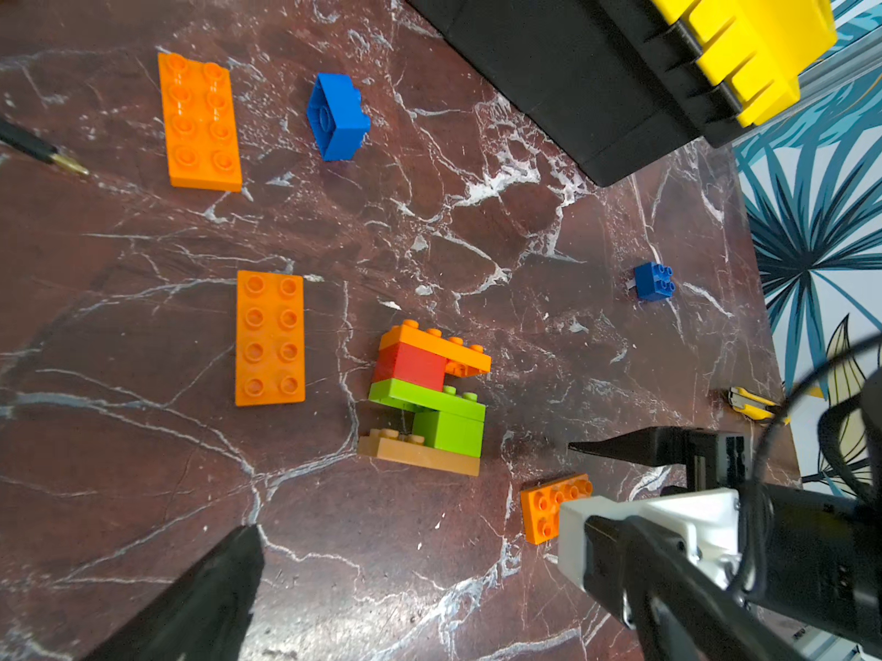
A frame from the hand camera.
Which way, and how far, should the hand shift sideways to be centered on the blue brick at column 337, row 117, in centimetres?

Left: 5.7 cm.

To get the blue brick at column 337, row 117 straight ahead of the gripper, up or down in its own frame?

Up.

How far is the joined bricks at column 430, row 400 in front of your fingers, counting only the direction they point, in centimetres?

10.5 cm.

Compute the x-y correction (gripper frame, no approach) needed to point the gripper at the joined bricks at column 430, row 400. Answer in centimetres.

Left: 0.4 cm and down: 3.8 cm.

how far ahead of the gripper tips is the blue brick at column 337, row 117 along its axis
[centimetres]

17.6 cm.

